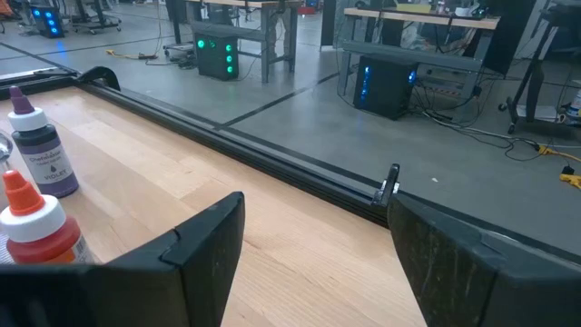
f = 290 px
1. I want to know how far the purple bottle is from the camera. Use centimeters.
29.3 centimeters.
2. What is the lateral distance, with direction, from the gripper tips to the purple bottle in centimeters?
Left 26.3 centimeters.
